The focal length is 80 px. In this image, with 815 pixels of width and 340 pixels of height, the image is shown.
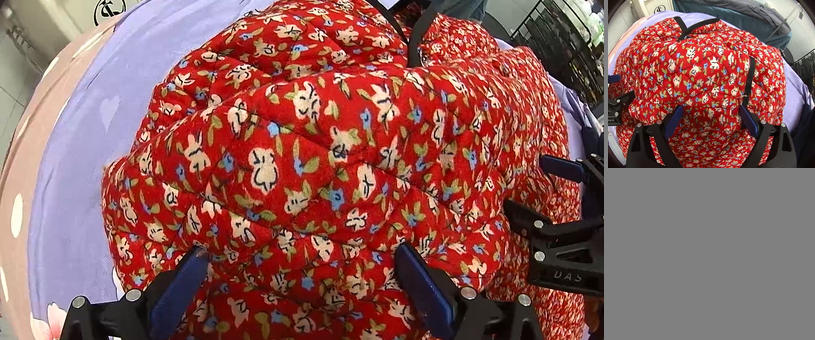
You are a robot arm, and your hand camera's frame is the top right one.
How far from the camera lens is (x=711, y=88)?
0.096 m

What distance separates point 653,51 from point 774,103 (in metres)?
0.204

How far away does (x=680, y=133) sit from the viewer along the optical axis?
0.329 ft

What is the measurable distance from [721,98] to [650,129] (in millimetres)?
89

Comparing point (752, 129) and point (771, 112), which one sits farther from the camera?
point (771, 112)

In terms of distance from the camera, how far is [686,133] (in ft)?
0.335

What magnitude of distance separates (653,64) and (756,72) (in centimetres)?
14.8

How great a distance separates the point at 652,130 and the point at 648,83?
0.222 ft

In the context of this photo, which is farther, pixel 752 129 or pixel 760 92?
pixel 760 92

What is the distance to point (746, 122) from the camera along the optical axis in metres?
0.083

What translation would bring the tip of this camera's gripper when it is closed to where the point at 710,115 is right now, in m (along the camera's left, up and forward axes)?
(0.002, -0.004, -0.032)

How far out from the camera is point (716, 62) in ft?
0.289

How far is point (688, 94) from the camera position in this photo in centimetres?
9.2

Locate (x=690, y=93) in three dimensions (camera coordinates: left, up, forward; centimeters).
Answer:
(2.4, -1.1, 9.2)

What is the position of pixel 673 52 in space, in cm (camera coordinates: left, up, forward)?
(4.4, 3.8, 8.2)

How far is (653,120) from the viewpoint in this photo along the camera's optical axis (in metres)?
0.084

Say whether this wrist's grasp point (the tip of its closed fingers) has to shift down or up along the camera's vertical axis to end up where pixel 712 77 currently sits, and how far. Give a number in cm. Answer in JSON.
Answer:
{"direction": "up", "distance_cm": 4.4}

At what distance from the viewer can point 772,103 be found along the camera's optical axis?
0.103 metres

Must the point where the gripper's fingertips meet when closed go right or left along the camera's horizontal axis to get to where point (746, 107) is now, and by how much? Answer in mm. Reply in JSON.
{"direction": "right", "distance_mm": 45}

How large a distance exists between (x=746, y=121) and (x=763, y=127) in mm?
26

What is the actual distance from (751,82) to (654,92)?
0.452 feet

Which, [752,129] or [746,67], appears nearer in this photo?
[752,129]

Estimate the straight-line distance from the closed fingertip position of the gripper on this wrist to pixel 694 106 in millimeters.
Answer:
41

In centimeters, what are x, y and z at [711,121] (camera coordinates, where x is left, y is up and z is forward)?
(-0.1, -5.0, 9.8)

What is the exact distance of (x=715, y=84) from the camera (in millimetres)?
96
